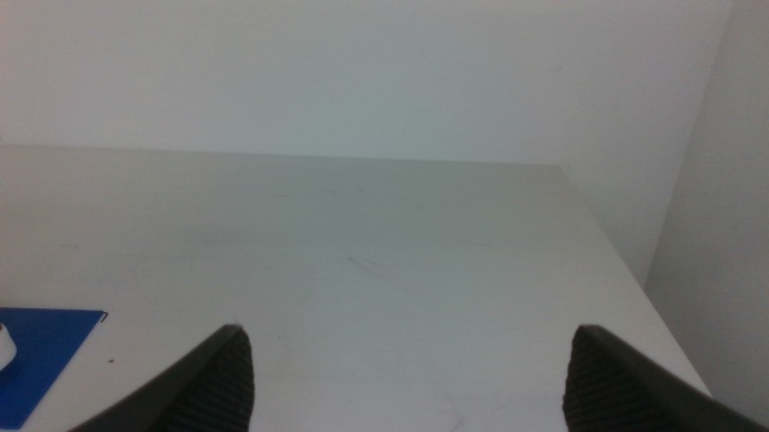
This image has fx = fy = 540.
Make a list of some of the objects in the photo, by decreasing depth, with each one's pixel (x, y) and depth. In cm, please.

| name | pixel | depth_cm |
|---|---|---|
| blue mat | [46, 341] | 35.5 |
| white cup | [7, 347] | 33.0 |

